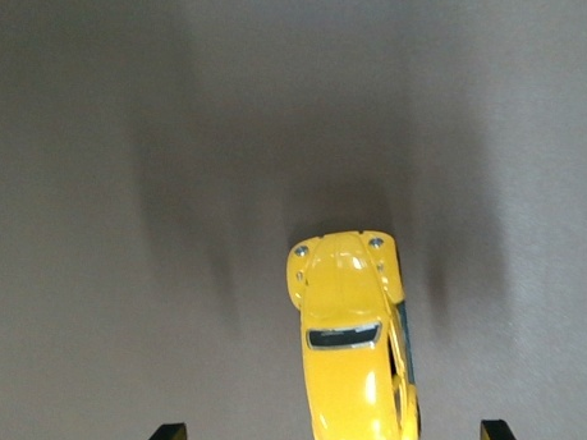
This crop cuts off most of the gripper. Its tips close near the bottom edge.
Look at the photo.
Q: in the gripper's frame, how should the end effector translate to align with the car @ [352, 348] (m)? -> right 0.005, up 0.022
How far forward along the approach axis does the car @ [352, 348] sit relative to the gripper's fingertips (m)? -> 0.016
